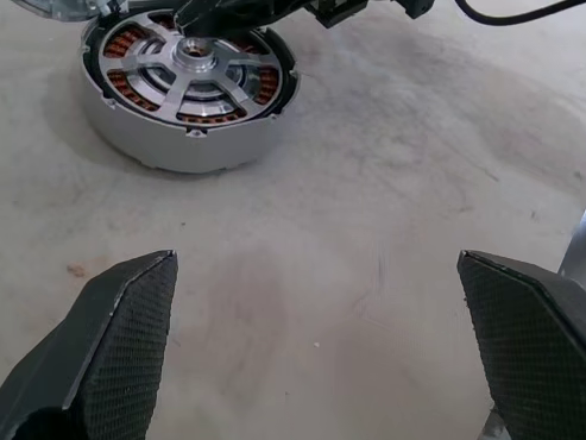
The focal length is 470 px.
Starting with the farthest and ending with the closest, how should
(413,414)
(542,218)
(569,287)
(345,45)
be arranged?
1. (345,45)
2. (542,218)
3. (413,414)
4. (569,287)

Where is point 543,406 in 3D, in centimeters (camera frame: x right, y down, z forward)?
(3.9, 2.9, 7.3)

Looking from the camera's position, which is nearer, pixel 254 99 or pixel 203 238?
pixel 203 238

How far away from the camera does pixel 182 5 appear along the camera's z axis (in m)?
0.195

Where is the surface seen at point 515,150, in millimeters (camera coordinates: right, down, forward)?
(129, -40, 272)

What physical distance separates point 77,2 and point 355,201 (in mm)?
145

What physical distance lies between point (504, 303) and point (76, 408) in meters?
0.072

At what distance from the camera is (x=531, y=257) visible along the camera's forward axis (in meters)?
0.224

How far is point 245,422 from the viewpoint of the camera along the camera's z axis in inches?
5.69

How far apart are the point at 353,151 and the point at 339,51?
8.4 centimetres

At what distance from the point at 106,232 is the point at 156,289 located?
93mm

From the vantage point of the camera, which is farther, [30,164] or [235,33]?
[235,33]

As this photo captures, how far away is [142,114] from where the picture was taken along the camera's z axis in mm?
177

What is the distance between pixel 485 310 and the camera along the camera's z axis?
0.093 m

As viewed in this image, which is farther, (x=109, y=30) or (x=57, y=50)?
(x=57, y=50)

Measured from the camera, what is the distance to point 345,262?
19.2 centimetres

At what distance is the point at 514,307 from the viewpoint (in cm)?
8.2

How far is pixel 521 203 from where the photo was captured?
9.64 inches

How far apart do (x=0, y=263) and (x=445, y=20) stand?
0.329 meters

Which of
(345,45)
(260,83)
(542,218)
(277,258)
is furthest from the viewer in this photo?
(345,45)

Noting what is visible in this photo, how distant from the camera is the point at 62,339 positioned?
6.5 cm

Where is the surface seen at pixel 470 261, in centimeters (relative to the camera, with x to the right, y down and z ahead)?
(3.8, 0.9, 10.0)

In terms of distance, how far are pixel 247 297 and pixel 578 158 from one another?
23.2cm
